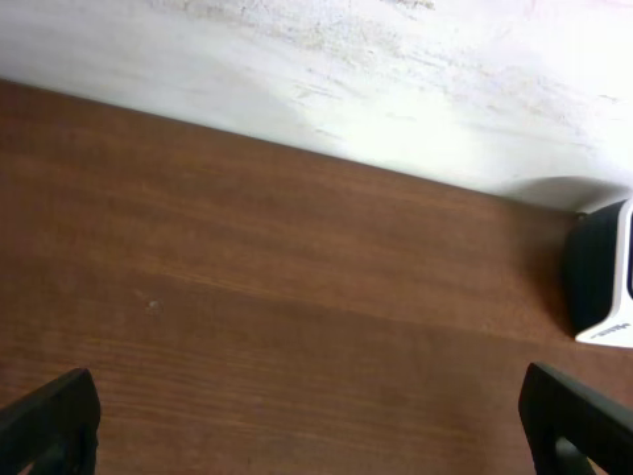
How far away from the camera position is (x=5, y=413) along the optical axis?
0.232 feet

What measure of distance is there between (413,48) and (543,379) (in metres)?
0.28

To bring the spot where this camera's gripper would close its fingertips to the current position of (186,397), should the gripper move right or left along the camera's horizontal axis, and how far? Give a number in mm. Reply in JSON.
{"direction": "left", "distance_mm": 92}

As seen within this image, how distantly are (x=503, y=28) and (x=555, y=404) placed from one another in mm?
278

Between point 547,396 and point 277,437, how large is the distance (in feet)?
0.86

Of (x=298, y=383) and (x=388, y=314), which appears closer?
(x=298, y=383)

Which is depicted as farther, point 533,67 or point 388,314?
point 388,314

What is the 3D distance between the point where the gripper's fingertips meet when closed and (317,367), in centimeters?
25.2

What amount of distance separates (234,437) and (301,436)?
1.94 inches

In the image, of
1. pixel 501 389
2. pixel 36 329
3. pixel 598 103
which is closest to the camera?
pixel 36 329

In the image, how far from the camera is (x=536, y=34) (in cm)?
28.8

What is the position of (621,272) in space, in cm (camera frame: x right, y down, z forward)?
(25.6, 2.9, 35.8)

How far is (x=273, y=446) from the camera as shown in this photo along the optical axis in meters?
0.31

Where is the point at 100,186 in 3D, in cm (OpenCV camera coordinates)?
(-17.9, -4.2, 35.3)

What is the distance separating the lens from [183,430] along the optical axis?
0.977 ft

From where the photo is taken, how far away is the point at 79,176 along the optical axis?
13.88 inches

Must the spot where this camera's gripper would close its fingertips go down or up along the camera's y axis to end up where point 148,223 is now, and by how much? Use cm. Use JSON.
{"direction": "up", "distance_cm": 4.5}

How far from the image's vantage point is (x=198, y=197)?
1.219 ft

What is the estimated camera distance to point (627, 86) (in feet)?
1.04

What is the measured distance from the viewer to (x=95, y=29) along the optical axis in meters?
0.32

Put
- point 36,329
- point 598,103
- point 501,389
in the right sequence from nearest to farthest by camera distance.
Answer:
point 36,329, point 598,103, point 501,389

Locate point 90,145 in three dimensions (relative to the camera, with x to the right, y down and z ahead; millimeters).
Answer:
(-195, -79, 366)

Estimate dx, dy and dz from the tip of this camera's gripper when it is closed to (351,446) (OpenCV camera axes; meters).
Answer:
(0.028, 0.123, 0.226)

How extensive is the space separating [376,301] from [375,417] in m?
0.09

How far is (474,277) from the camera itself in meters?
0.41

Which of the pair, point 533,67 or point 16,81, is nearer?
point 533,67

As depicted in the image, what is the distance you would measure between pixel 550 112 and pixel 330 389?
0.932 ft
